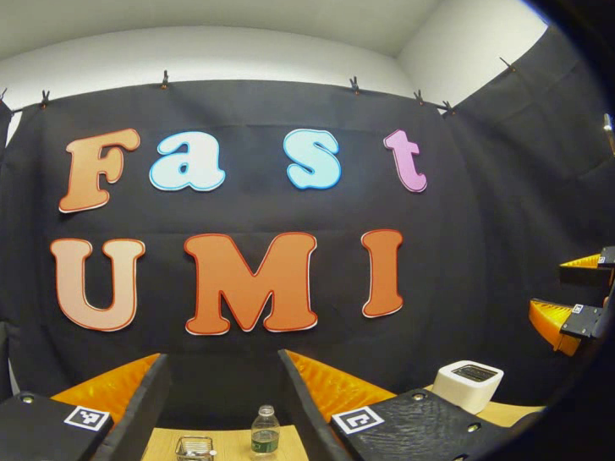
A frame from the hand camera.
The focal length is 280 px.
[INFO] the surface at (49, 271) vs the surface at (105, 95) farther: the surface at (105, 95)
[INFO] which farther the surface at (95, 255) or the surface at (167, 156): the surface at (167, 156)
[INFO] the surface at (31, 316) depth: 40.8 centimetres
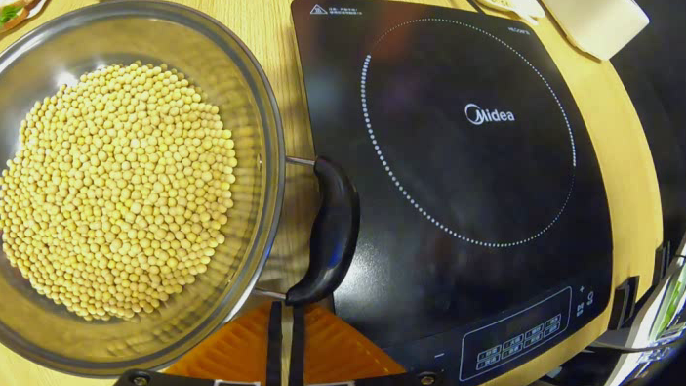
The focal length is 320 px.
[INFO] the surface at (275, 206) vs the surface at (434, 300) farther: the surface at (434, 300)
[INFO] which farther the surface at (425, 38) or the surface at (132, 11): the surface at (425, 38)
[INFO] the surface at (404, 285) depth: 16.3 centimetres
